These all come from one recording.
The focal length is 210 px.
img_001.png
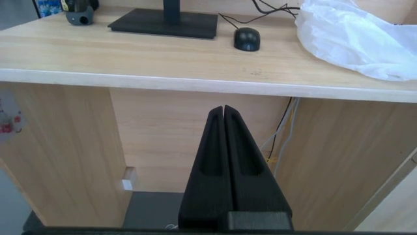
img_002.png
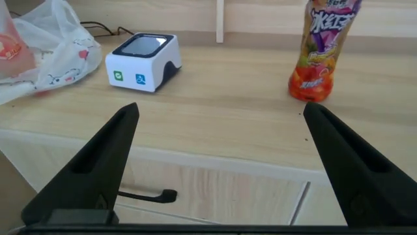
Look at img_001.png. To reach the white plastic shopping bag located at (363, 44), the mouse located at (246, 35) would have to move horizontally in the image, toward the right.
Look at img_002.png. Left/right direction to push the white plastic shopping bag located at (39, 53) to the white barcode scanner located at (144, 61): right.
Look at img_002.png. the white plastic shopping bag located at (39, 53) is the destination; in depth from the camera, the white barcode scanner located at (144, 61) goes farther
